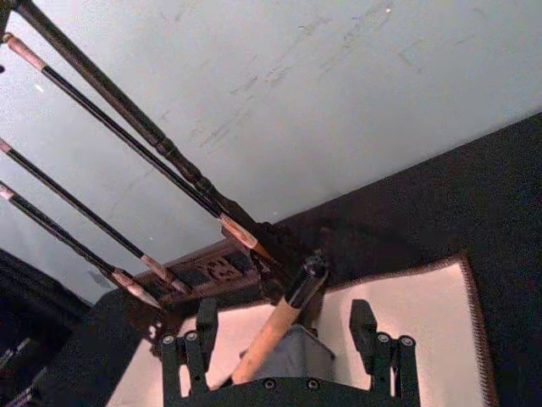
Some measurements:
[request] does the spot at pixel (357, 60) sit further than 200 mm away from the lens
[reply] Yes.
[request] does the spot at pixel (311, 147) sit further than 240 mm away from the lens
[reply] Yes.
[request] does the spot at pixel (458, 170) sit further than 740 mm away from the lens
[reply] No.
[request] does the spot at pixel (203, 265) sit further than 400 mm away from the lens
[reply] No.
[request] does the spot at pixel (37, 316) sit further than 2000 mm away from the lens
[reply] No.
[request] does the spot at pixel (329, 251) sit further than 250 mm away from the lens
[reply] Yes.
